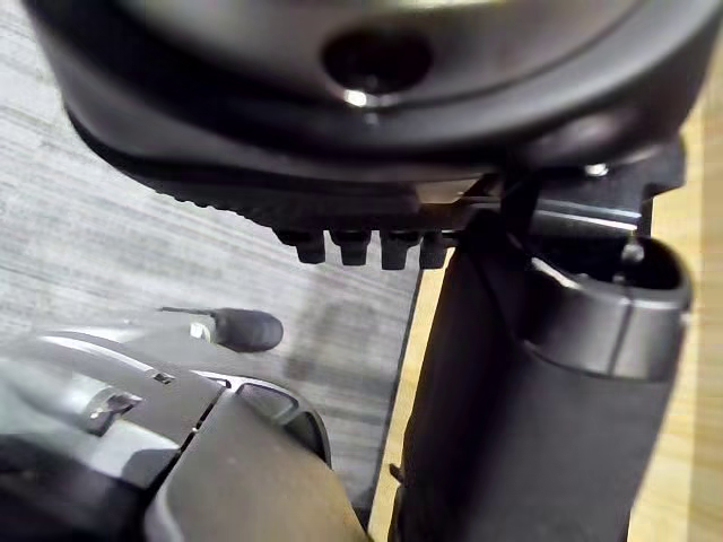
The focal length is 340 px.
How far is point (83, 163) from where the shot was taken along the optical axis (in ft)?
1.615

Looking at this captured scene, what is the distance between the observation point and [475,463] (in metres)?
0.055

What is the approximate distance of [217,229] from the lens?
56.1 centimetres

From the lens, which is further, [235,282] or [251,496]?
[235,282]

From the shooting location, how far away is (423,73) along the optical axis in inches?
1.74

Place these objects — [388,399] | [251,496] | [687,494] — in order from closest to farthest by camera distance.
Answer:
[251,496], [687,494], [388,399]

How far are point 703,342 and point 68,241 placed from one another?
734 mm

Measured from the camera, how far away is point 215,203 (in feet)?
0.238

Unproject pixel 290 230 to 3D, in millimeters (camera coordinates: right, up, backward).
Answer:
(-23, 16, -92)

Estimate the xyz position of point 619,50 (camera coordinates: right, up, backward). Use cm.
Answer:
(3.0, 2.9, -4.1)

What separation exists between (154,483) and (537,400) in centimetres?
11.5

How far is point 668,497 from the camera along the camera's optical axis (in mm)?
235

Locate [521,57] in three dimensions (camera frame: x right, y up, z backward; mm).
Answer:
(18, 29, -43)

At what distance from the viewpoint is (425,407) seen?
0.068 meters

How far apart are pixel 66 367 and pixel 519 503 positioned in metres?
0.184

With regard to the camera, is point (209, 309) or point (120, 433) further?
point (209, 309)

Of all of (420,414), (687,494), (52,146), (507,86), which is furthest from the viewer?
(52,146)

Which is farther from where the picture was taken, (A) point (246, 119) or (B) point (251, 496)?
(B) point (251, 496)

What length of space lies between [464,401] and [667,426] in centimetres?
29.3

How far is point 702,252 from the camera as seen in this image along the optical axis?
25.7 centimetres

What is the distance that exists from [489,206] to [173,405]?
0.492ft

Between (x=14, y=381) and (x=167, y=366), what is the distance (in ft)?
0.210

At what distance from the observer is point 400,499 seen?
79 millimetres
